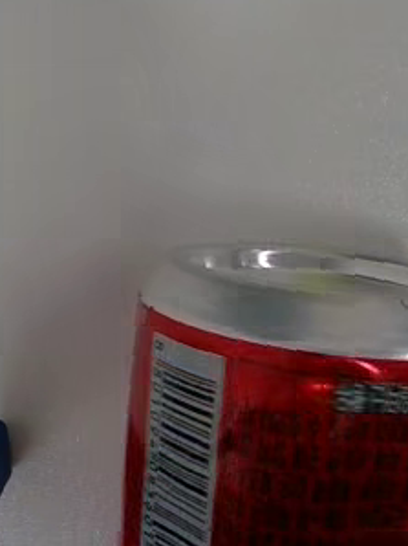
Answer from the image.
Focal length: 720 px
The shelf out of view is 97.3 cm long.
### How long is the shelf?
97.3 cm

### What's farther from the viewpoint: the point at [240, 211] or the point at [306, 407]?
the point at [240, 211]

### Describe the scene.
A red can with a silver top and a barcode on its side is partly in view at the lower right. Behind it is a plain gray surface. A small part of a dark blue object shows at the left edge.

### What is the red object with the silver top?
A drink can

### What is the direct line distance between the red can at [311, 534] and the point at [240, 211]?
approximately 6.0 cm

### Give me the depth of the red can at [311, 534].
approximately 8.4 cm

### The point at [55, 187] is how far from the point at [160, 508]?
approximately 6.3 cm

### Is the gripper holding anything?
No gripper is clearly visible, and nothing is seen being held.

